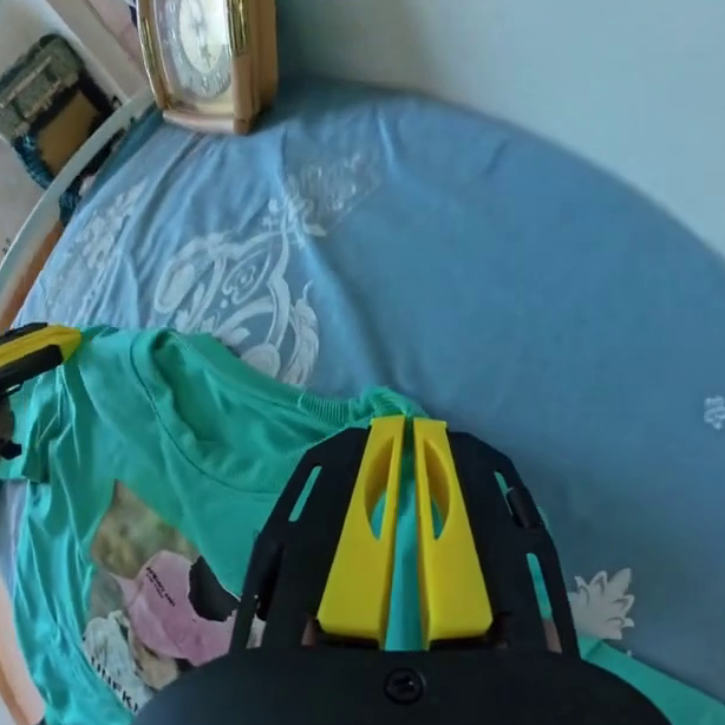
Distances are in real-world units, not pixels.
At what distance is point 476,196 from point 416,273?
3.52 inches

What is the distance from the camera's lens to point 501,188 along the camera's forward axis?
0.797ft

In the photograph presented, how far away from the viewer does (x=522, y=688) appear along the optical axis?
31 millimetres

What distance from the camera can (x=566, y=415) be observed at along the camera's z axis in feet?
0.553

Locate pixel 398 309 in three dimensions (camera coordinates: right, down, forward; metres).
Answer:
(0.024, -0.036, 0.224)

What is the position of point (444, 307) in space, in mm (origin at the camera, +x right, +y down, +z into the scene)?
(54, -38, 216)

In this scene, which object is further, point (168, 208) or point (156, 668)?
point (168, 208)

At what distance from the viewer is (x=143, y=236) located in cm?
39.0

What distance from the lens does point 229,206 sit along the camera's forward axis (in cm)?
33.1

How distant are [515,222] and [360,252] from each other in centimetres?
12.0

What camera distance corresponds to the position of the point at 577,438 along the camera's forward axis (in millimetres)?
162

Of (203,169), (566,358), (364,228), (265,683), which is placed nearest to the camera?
(265,683)

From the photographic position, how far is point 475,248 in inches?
8.88

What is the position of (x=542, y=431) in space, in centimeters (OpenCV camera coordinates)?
(10.4, 3.7, 17.0)

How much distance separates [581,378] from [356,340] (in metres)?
0.148

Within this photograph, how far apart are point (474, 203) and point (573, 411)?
0.175m

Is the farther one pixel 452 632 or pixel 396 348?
pixel 396 348

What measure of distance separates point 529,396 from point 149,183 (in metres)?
0.579

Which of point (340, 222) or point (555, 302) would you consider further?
point (340, 222)

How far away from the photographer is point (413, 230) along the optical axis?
0.244m

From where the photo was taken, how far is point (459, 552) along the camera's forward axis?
0.064m

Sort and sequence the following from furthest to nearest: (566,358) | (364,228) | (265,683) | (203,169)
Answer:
(203,169) > (364,228) > (566,358) > (265,683)

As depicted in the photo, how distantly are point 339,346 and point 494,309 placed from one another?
0.106 metres
